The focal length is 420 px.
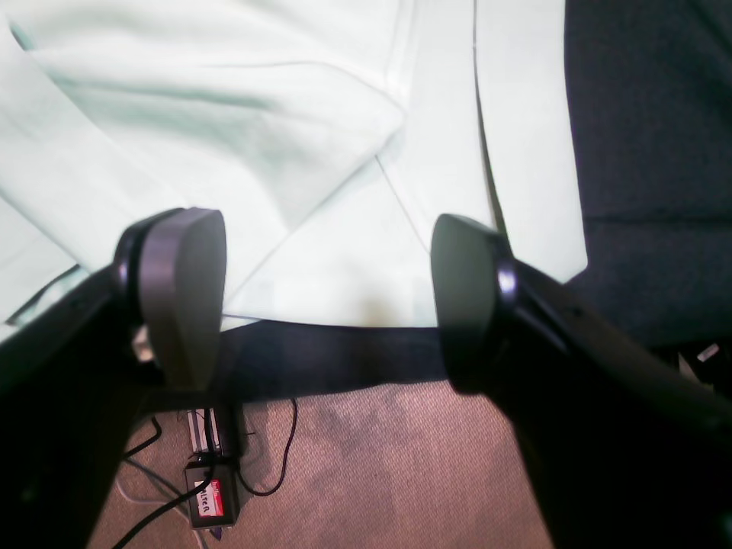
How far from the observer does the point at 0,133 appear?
14.7 centimetres

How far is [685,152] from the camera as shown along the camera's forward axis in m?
0.210

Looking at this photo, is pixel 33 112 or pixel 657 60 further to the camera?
pixel 657 60

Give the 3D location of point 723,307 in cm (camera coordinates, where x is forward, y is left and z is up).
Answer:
(21.7, -17.1, -1.6)

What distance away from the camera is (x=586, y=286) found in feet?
0.676

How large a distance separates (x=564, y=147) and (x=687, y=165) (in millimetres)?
61

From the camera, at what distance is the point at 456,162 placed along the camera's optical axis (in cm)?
19.4

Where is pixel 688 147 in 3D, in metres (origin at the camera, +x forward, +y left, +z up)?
(0.210, -0.150, 0.059)

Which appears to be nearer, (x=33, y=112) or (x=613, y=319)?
(x=33, y=112)

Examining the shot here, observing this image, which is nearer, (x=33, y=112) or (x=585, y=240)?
(x=33, y=112)

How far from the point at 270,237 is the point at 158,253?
4.32 inches

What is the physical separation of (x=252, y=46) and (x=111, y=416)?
0.523 feet

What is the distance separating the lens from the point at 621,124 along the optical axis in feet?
0.673

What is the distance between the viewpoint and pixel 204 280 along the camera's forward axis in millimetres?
88

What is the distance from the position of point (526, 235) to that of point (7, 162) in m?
0.221

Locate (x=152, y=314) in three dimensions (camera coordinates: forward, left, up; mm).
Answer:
(72, 39, -7)

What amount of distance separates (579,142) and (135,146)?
196 millimetres

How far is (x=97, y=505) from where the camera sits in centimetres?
6.8

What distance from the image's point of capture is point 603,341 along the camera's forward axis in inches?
2.68

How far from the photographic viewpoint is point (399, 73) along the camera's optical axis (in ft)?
0.614

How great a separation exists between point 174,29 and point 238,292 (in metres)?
0.114
